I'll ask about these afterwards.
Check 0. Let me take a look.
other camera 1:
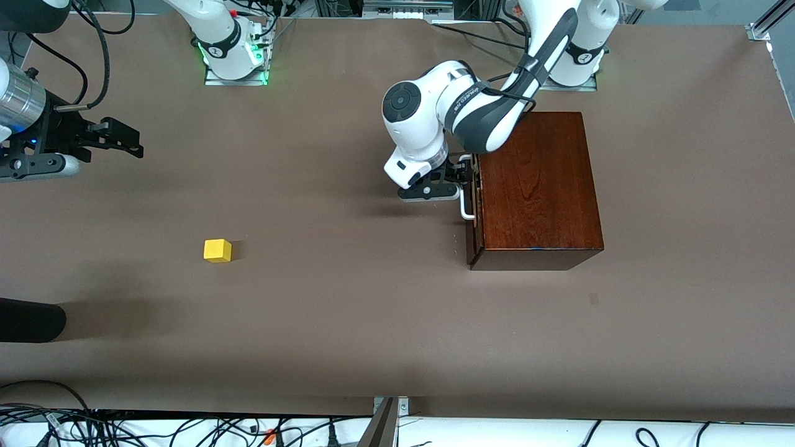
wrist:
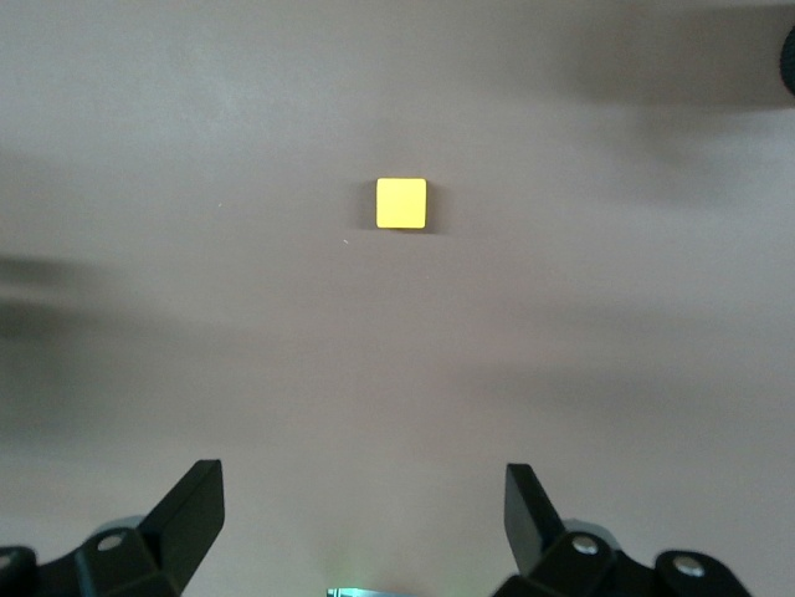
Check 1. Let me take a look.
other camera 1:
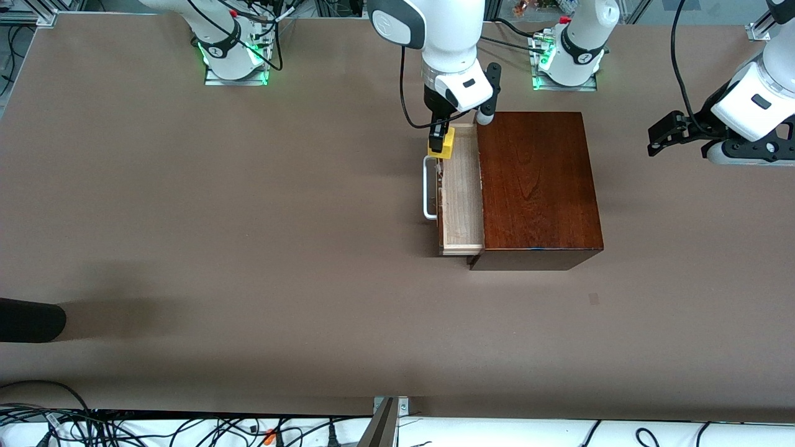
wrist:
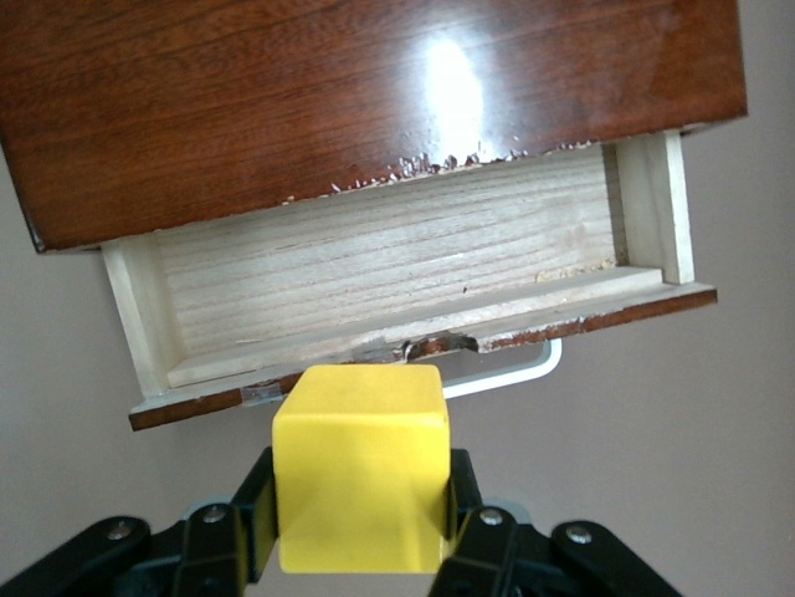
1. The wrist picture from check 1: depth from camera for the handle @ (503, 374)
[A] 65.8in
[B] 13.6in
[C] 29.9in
[B]
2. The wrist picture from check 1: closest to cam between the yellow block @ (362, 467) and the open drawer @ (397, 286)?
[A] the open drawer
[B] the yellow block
[B]
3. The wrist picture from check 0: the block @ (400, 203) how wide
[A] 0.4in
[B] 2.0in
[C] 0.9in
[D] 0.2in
[B]
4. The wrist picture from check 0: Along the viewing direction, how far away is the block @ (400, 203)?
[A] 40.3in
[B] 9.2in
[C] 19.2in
[C]
